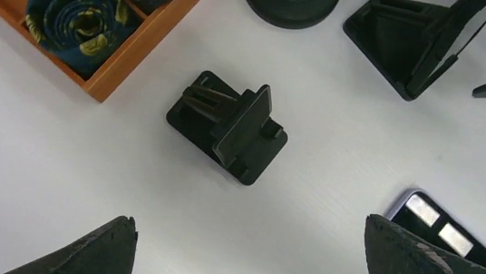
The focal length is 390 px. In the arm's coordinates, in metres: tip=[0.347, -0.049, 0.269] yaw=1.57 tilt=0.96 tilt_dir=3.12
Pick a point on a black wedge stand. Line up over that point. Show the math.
Black wedge stand: pixel (222, 120)
Going straight down, the gripper lands at: (241, 210)
Gap right in the picture ≈ -0.016 m
Gap up in the picture ≈ 0.075 m
Picture right, in the arm's axes = (cos(yaw), sin(yaw)) = (cos(1.57), sin(1.57)) = (0.001, 1.000)
Picture up, in the arm's axes = (-sin(yaw), cos(yaw)) = (-1.000, 0.001)
Move = gap right × picture right + gap up × picture up = -0.016 × (0.001, 1.000) + 0.075 × (-1.000, 0.001) = (-0.075, -0.016) m
Target = tip + move = (0.347, -0.049) + (-0.075, -0.016) = (0.272, -0.065) m
Distance to move = √((-0.075)² + (-0.016)²) = 0.077 m
Lined up before the move (within 0.02 m)? 0.077 ≥ 0.02, so no
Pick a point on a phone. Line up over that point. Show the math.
Phone: pixel (416, 213)
Going straight down, the gripper lands at: (241, 210)
Gap right in the picture ≈ 0.186 m
Gap up in the picture ≈ -0.004 m
Picture right, in the arm's axes = (cos(yaw), sin(yaw)) = (cos(1.57), sin(1.57)) = (0.001, 1.000)
Picture up, in the arm's axes = (-sin(yaw), cos(yaw)) = (-1.000, 0.001)
Move = gap right × picture right + gap up × picture up = 0.186 × (0.001, 1.000) + (-0.004) × (-1.000, 0.001) = (0.004, 0.186) m
Target = tip + move = (0.347, -0.049) + (0.004, 0.186) = (0.351, 0.137) m
Distance to move = √(0.004² + 0.186²) = 0.186 m
Lined up before the move (within 0.02 m)? 0.186 ≥ 0.02, so no
